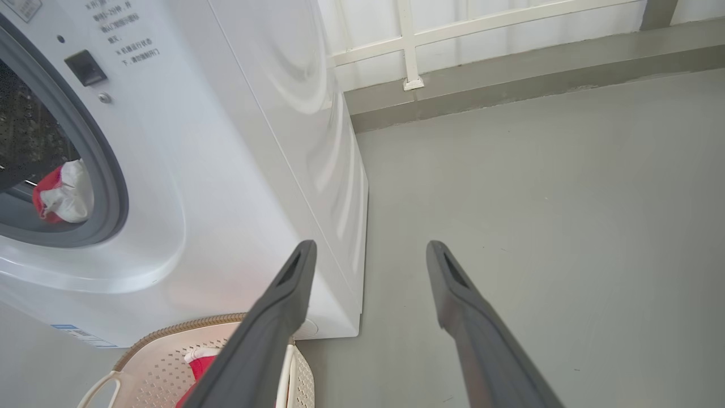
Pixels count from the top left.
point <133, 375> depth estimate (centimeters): 42
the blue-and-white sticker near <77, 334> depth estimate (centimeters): 54
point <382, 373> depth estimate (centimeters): 44
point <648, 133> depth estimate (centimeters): 66
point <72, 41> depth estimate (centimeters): 19
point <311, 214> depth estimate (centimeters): 34
